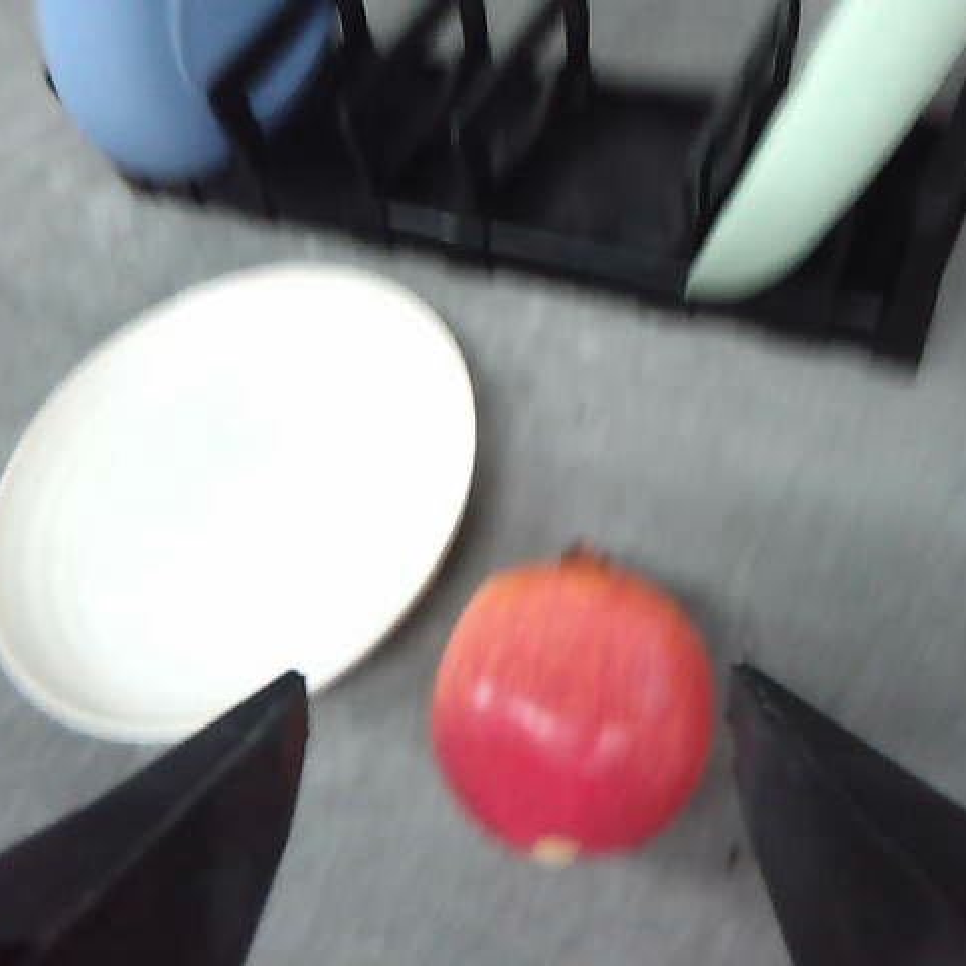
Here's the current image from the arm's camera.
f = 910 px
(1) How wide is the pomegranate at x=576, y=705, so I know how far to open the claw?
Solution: 7.3 centimetres
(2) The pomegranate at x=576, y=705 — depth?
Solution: 21.8 centimetres
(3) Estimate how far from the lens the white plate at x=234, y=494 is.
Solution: 37.1 centimetres
